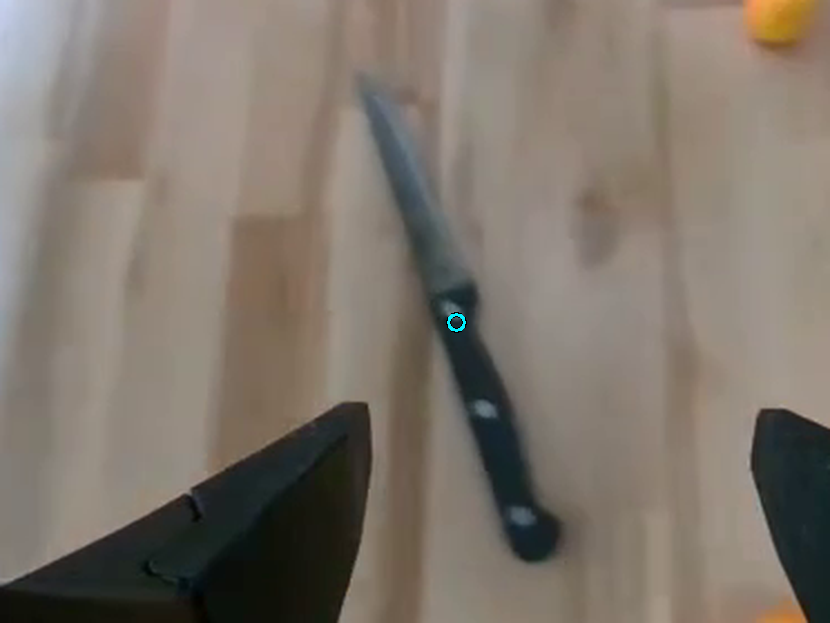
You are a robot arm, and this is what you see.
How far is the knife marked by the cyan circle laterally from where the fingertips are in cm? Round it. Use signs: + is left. 3
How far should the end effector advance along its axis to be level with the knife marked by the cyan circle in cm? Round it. 16
